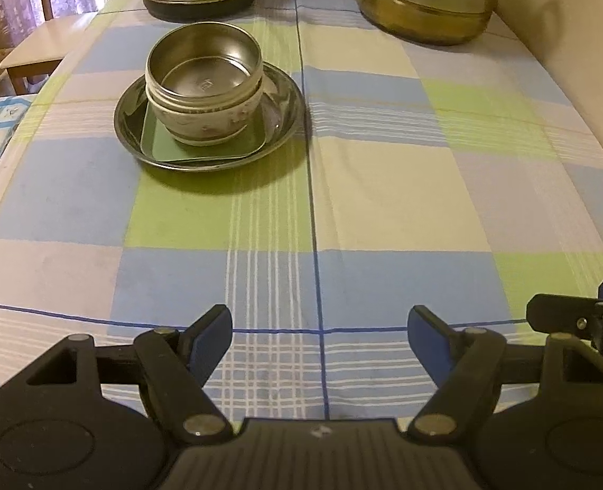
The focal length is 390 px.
[INFO] estimated depth of the spot at (379, 354): 29.7 centimetres
[INFO] how much farther the spot at (372, 137) is than the spot at (537, 258): 8.1 centimetres
[INFO] foreground pick, the spot at (596, 60) vs the spot at (281, 352): the spot at (281, 352)
[INFO] measured depth of the spot at (144, 322): 29.8 centimetres
[INFO] the spot at (414, 396) observed depth: 27.8 centimetres
[INFO] 3D dist the spot at (379, 354) to the spot at (281, 352): 7.6 centimetres
[INFO] the spot at (372, 137) ↔ the spot at (144, 322) distance: 30.9 centimetres
